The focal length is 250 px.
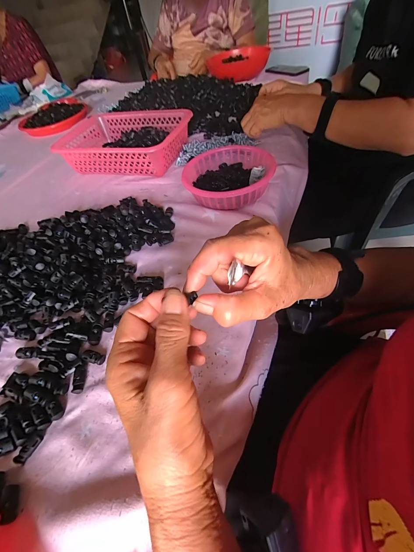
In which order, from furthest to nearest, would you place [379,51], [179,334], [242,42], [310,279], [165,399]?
[242,42], [379,51], [310,279], [179,334], [165,399]

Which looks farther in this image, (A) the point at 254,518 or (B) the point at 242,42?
(B) the point at 242,42

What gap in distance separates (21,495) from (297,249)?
1.162ft

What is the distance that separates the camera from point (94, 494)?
0.745 feet

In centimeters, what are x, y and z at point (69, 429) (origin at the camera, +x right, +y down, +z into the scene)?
(-14.5, 16.2, 26.7)

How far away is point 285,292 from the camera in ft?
0.700

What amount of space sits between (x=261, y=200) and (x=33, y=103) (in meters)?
1.164

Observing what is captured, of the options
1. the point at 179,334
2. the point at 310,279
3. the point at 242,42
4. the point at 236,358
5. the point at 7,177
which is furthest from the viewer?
the point at 242,42

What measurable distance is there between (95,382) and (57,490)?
98 millimetres

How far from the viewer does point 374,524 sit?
0.154 metres

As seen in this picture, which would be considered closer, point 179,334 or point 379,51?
point 179,334

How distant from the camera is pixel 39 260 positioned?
1.249 ft

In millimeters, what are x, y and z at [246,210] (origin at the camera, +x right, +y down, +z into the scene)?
(70, -116, 451)

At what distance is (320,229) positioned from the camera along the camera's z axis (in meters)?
0.623

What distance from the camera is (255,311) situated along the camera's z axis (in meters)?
0.198

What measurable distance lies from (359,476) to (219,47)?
1.360 m

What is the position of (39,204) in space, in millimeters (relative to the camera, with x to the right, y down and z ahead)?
(-382, -163, 579)

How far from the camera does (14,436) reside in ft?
0.858

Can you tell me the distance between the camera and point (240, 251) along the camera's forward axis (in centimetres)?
18.7

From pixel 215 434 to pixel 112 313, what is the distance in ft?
0.665

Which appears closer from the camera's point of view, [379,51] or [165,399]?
[165,399]

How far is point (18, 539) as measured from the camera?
21.5 cm

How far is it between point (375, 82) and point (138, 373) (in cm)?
70.1
